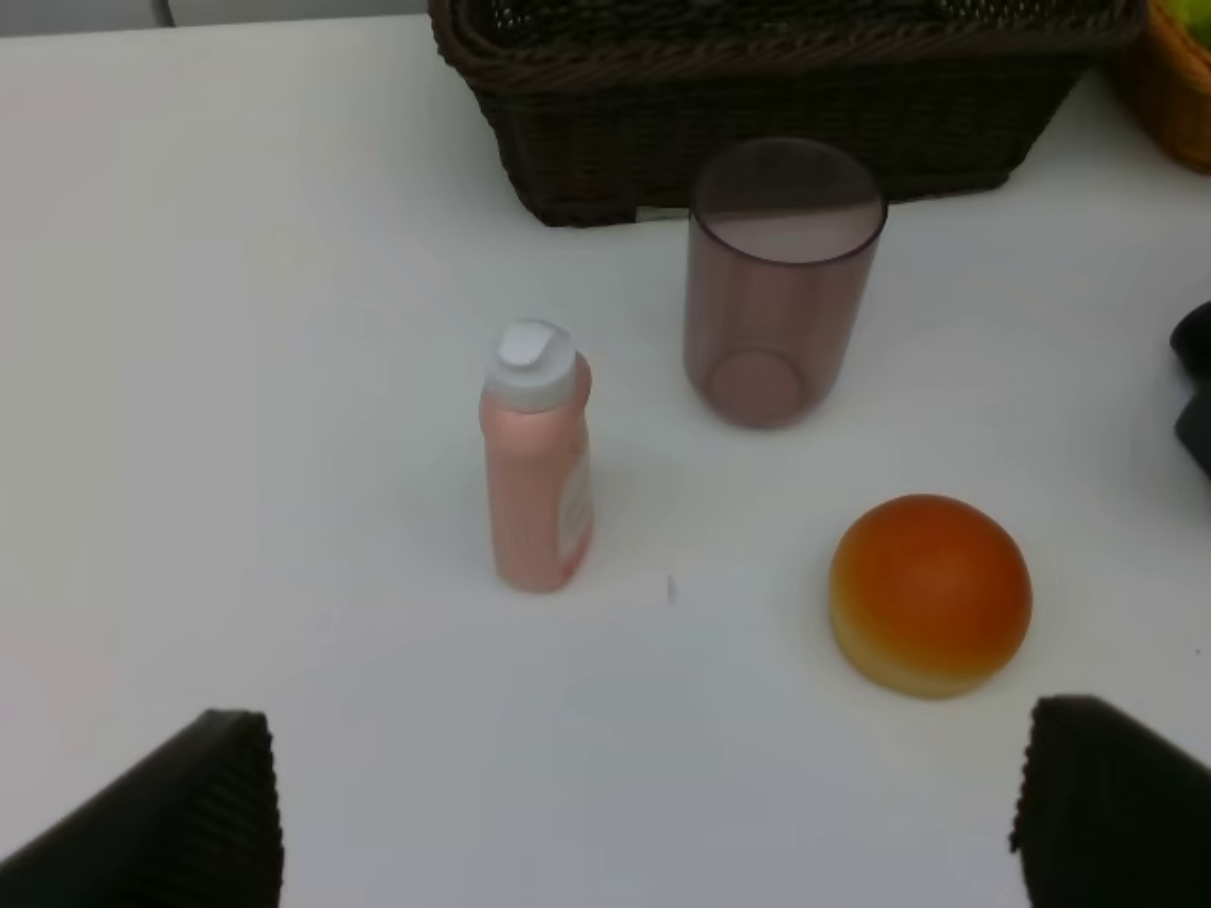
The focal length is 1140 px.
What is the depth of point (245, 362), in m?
0.478
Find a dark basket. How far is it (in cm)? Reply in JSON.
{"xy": [757, 93], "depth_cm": 47.2}
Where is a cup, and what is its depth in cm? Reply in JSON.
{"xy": [780, 282], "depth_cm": 38.5}
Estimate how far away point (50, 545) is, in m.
0.423
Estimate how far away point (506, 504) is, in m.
0.373
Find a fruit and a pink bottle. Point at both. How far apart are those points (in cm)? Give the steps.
Fruit: pixel (931, 596), depth ≈ 36.9 cm
Pink bottle: pixel (540, 460), depth ≈ 35.0 cm
Gap across the image ≈ 13.2 cm
Depth gap = 36.9 − 35.0 = 1.9 cm
Total distance = √(gap across the image² + depth gap²) = √(13.2² + 1.9²) = 13.3 cm
